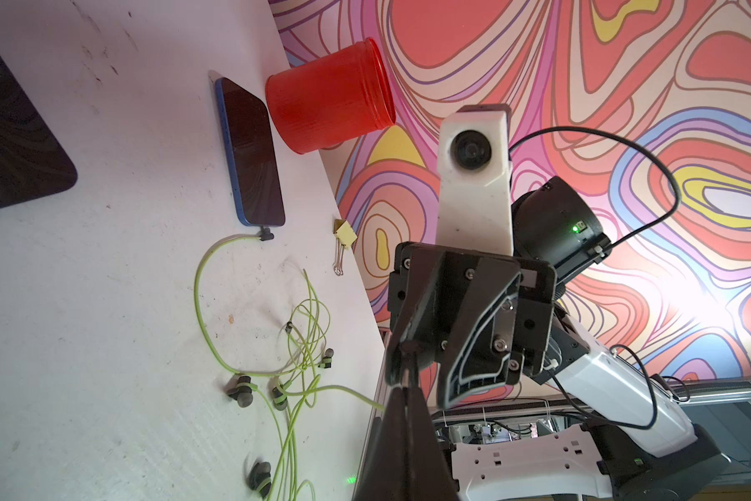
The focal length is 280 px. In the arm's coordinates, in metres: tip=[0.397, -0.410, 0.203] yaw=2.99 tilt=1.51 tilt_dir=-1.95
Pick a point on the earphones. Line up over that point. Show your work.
Earphones: at (241, 391)
Going straight down, the gripper lands at: (14, 455)
Error right in the picture ≈ 0.103 m
Error up in the picture ≈ 0.068 m
Picture right, in the arm's axes = (cos(yaw), sin(yaw)) = (cos(2.99), sin(2.99)) = (-0.989, 0.151)
Picture up, in the arm's axes = (-sin(yaw), cos(yaw)) = (-0.151, -0.989)
Move = error right * picture right + error up * picture up = 0.103 * (-0.989, 0.151) + 0.068 * (-0.151, -0.989) = (-0.112, -0.052) m
Target = tip + move = (0.397, -0.410) + (-0.112, -0.052) = (0.285, -0.462) m
Distance to move = sqrt((-0.112)^2 + (-0.052)^2) = 0.123 m
Lined up to begin with (within 0.02 m)? 0.123 >= 0.02, so no
